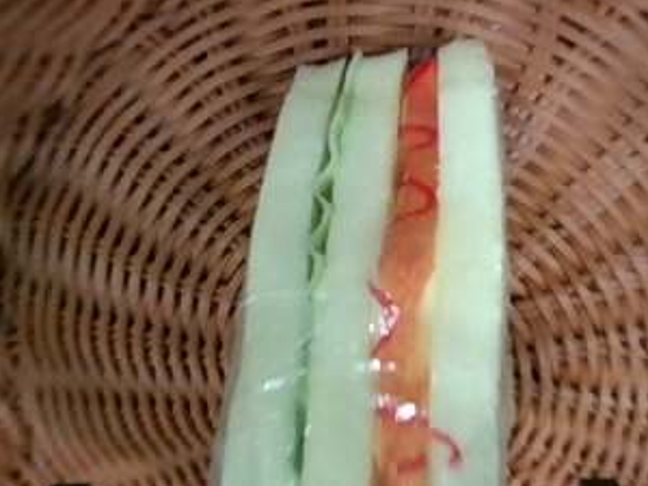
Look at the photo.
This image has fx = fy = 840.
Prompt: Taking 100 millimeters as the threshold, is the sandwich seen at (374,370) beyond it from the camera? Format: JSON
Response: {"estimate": true}

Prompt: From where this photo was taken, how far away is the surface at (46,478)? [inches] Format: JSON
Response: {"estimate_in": 10}

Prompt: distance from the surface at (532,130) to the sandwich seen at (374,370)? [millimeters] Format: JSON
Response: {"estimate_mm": 80}

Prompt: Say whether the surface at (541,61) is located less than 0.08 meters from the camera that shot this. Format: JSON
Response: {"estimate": false}

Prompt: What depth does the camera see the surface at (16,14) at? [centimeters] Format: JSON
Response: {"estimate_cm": 20}

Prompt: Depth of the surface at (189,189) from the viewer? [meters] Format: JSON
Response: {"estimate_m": 0.22}

